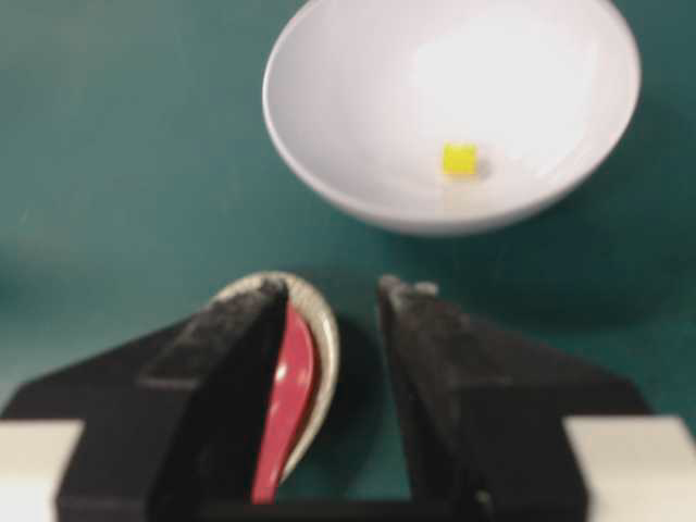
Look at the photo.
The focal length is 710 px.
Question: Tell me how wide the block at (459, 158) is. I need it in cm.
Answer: 1.6 centimeters

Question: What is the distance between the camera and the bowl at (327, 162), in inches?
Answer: 12.8 inches

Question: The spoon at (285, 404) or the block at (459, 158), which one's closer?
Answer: the spoon

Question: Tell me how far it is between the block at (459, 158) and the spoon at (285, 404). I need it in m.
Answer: 0.139 meters

